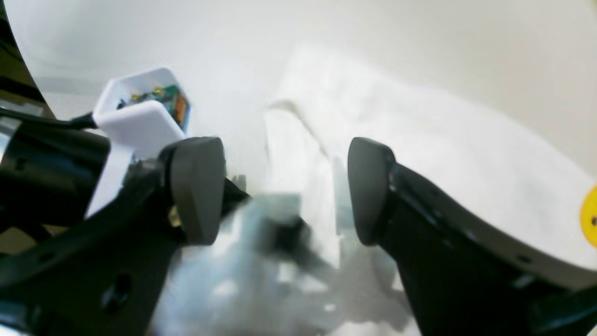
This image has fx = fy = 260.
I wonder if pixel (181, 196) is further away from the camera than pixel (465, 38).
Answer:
No.
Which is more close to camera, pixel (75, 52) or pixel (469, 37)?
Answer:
Pixel (469, 37).
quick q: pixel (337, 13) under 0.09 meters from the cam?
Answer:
No.
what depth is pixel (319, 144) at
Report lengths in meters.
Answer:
0.207 meters.
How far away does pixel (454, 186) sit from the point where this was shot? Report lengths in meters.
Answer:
0.186 meters.
